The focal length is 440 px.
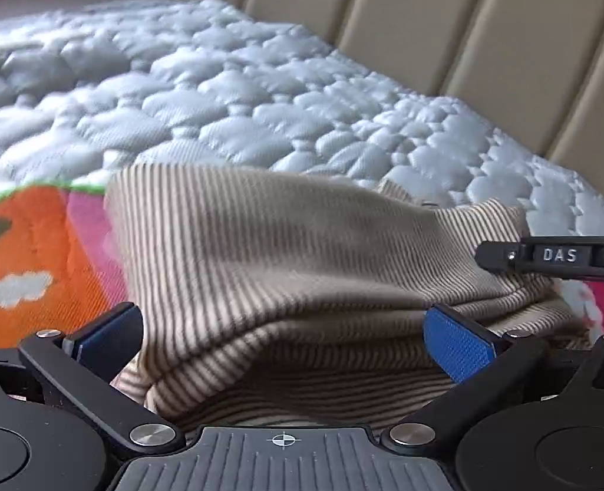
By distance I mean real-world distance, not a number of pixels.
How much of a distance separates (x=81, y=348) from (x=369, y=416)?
0.448 feet

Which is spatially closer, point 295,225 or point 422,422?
point 422,422

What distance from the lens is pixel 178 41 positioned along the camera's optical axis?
1.568 ft

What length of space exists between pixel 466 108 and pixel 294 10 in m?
0.324

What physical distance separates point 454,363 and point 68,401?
0.329 feet

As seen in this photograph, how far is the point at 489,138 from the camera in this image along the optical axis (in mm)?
565

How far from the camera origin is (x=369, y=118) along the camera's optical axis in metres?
0.477

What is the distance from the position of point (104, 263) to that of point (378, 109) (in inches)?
15.50

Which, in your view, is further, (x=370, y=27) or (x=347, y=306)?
(x=370, y=27)

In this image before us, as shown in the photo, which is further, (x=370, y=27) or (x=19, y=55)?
(x=370, y=27)

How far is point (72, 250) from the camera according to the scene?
0.207 meters

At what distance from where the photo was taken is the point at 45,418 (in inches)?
2.40

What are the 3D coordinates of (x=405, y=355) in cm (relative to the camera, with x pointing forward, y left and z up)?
(20.5, -5.0, -5.4)

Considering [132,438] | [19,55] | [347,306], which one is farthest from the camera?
[19,55]

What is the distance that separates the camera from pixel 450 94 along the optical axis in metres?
0.611

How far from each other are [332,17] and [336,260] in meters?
0.562

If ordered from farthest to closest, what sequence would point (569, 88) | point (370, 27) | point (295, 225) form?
point (370, 27) → point (569, 88) → point (295, 225)

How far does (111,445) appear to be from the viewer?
0.208ft

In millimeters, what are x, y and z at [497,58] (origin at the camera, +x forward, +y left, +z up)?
(555, -288, 263)

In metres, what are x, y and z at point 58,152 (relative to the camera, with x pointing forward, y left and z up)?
(0.269, 0.169, 0.061)

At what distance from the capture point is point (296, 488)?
0.054m

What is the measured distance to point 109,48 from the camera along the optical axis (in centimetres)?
40.8

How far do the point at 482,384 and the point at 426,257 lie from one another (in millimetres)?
176
